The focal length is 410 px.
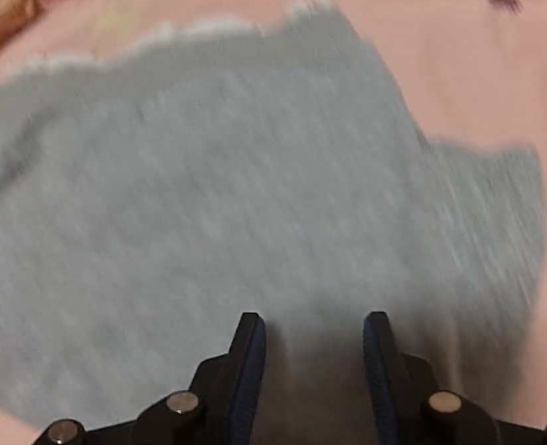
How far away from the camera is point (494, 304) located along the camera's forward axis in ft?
0.401

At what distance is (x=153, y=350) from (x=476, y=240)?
0.127m

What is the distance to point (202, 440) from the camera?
0.072m

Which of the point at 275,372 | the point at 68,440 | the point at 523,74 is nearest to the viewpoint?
the point at 68,440

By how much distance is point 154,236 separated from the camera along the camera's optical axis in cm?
17.3

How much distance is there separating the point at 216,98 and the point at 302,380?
6.18 inches

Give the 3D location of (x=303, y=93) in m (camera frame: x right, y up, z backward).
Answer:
(0.015, 0.068, -0.209)

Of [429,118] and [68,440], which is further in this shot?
[429,118]

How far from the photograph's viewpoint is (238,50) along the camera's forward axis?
245 millimetres

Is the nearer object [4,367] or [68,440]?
[68,440]

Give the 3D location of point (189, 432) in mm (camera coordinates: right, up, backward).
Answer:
(-18, -41, -73)

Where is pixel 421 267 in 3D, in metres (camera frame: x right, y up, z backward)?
(0.052, -0.016, -0.137)

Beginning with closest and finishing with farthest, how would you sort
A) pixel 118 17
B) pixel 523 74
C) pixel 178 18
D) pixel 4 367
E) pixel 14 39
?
pixel 4 367 → pixel 523 74 → pixel 178 18 → pixel 118 17 → pixel 14 39

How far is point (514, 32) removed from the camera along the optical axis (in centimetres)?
20.2

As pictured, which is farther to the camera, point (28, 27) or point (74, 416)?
point (28, 27)

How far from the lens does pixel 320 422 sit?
116mm

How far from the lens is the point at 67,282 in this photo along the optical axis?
6.62 inches

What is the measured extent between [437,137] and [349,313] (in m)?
0.095

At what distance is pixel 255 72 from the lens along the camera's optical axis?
22.8 centimetres

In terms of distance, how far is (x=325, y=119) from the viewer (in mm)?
194

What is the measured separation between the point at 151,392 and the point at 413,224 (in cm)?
11.7

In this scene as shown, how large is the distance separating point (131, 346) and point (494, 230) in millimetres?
145

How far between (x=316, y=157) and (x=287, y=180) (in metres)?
0.017
